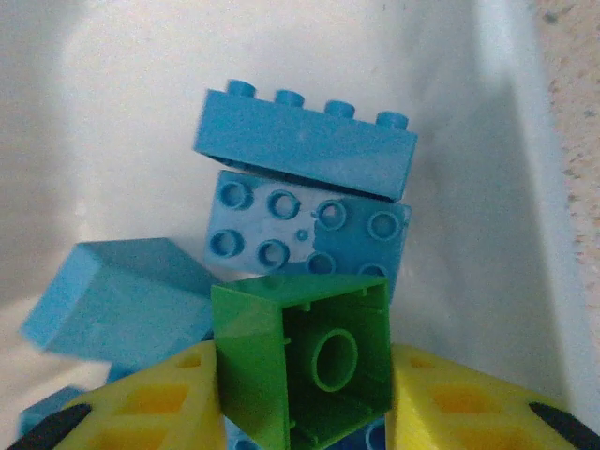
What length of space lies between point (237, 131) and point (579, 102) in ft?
0.379

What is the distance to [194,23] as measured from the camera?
0.136 meters

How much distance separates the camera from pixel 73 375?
0.463 ft

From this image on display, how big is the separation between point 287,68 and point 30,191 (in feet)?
0.351

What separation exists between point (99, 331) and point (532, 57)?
165 millimetres

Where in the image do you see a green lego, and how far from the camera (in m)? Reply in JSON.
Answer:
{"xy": [306, 361], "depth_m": 0.077}

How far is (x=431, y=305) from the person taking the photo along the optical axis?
0.419 ft

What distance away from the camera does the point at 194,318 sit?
116 millimetres

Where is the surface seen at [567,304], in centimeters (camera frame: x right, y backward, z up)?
(9.1, -12.4, -2.6)

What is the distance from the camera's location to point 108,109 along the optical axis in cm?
14.3

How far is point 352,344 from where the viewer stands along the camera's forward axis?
8.0 centimetres

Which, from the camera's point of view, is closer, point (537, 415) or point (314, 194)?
point (537, 415)

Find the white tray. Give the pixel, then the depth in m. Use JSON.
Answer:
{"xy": [525, 112], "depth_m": 0.125}

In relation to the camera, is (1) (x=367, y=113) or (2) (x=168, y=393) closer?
(2) (x=168, y=393)

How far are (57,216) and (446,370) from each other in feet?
0.486

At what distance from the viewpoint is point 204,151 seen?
107 mm

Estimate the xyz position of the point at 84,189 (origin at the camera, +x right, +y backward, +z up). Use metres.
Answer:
(-0.086, -0.145, 0.016)

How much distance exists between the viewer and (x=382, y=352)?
0.084 meters

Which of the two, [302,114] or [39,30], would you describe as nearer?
[302,114]
